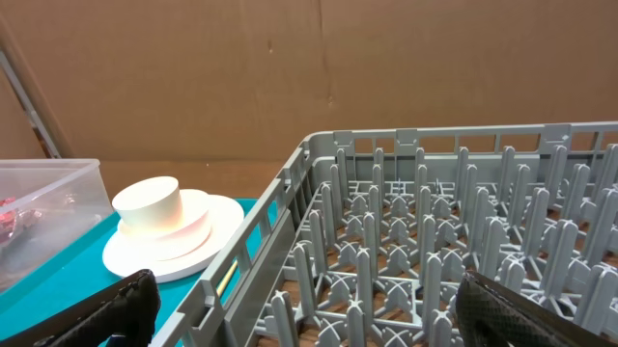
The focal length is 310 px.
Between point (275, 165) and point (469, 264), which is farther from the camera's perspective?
point (275, 165)

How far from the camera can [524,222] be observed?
1.209ft

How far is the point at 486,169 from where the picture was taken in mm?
438

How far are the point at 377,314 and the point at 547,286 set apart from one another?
14.9 cm

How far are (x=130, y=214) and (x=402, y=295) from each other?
30.5 cm

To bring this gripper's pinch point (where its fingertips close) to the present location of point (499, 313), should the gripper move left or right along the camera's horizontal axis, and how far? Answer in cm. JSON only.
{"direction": "right", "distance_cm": 4.7}

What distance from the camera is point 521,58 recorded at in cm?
47.4

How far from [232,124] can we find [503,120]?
512 millimetres

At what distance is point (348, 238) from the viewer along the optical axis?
389 mm

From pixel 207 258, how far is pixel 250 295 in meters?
0.114

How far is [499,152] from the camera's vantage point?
1.436 ft

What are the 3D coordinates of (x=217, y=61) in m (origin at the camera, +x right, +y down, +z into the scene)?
(-0.175, -0.219, 0.618)

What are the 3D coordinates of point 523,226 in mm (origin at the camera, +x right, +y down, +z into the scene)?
(254, 64, 362)

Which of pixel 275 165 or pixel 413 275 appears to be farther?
pixel 275 165

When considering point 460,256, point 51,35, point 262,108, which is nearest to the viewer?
point 460,256

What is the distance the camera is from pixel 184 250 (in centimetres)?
38.1

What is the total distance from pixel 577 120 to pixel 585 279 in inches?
13.13

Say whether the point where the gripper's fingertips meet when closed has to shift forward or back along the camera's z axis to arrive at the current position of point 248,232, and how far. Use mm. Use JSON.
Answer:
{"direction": "forward", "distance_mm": 188}

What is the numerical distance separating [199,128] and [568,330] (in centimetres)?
72.0

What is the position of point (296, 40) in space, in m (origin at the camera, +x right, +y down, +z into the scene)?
(-0.017, -0.234, 0.556)

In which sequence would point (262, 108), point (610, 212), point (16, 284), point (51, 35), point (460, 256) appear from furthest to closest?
point (51, 35) > point (262, 108) > point (16, 284) > point (460, 256) > point (610, 212)

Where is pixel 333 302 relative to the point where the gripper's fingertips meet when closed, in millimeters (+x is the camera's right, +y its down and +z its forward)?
(26, 90, 204)

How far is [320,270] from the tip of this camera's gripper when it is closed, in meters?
0.246

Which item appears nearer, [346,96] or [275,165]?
[346,96]

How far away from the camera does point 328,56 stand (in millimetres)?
553

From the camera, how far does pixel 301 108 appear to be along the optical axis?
2.005ft

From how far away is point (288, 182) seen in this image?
387mm
